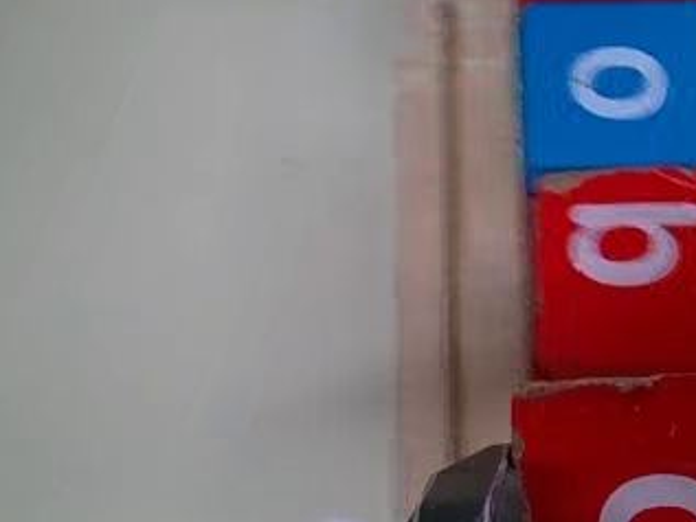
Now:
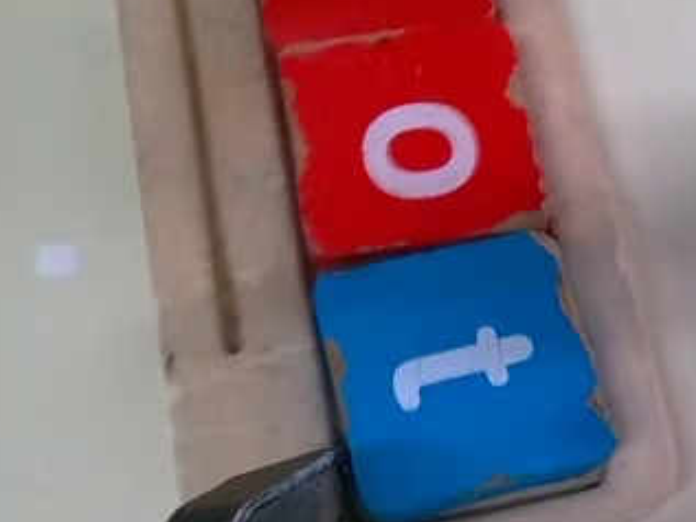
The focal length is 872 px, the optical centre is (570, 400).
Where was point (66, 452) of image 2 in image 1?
out of view
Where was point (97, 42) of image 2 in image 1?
[384, 304]
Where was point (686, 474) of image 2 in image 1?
out of view
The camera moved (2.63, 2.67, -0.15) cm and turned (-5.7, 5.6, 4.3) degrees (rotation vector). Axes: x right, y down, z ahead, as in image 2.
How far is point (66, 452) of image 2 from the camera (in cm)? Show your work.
Same point in image 1: out of view, so can't triangulate
Depth by eye ≈ 10.6 cm
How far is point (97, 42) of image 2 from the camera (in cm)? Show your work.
Same point in image 1: (384, 304)
Lens distortion: too large to triangulate
Depth by eye ≈ 12.0 cm
